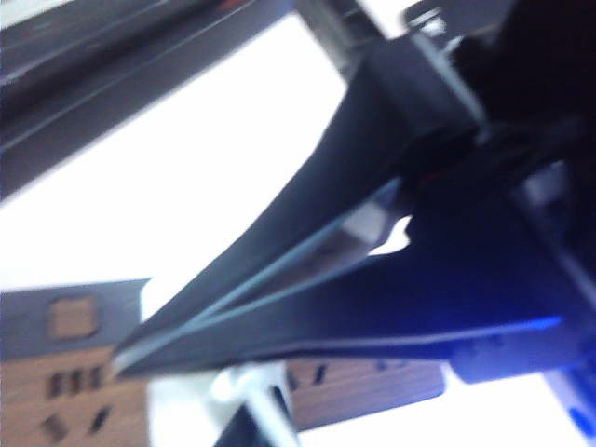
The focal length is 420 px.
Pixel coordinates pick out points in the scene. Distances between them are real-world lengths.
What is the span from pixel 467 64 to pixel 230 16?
0.576 ft

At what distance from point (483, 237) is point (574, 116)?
2.9 cm

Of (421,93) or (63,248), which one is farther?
(63,248)

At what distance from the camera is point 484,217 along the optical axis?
8.4 cm

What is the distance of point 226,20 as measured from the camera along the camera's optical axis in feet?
0.73

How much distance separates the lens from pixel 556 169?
8.4cm

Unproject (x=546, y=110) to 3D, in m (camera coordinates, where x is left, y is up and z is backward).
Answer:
(-0.047, 0.023, -0.084)

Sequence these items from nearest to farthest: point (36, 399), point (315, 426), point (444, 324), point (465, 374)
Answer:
1. point (444, 324)
2. point (465, 374)
3. point (36, 399)
4. point (315, 426)

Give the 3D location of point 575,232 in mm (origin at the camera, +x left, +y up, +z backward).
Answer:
(-46, -1, -73)

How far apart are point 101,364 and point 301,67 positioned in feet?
0.65

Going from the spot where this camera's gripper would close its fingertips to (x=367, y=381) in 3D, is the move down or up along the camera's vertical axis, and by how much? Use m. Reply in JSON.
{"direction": "down", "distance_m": 0.027}

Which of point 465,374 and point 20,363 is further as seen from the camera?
point 20,363

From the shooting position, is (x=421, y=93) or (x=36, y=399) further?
(x=36, y=399)

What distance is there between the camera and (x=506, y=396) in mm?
229

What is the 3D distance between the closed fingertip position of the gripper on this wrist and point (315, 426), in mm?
83

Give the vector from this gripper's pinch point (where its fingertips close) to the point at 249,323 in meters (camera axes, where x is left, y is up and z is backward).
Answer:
(0.002, 0.018, 0.011)

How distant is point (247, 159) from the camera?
22.9 cm

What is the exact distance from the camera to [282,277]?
0.09 metres

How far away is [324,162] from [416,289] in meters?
0.03

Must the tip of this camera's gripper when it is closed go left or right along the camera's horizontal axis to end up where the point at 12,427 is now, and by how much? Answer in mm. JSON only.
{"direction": "left", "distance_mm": 85}

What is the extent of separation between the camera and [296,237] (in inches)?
3.36

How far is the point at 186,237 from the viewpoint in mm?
205

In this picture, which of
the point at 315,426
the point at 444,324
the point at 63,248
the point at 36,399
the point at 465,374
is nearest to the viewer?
the point at 444,324

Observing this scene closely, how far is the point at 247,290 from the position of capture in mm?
85

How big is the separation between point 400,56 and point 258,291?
0.06 m

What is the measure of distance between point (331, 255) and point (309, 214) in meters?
0.01

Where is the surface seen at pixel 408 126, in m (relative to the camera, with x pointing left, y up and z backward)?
(-0.020, 0.019, -0.083)
